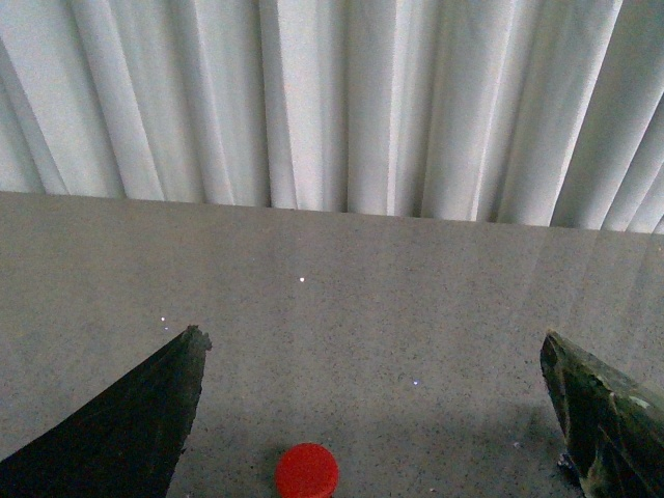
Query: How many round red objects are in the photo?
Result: There is one round red object.
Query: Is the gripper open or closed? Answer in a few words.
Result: The gripper is open.
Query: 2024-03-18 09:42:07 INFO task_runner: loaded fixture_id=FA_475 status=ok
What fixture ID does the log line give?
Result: The fixture ID in the log line is FA_475.
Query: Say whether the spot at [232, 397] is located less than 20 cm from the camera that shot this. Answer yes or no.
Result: No
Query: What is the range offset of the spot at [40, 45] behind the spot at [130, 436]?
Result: About 53.6 cm
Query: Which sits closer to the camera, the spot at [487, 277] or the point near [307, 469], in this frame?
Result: The point near [307, 469]
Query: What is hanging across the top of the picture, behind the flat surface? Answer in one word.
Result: Curtain
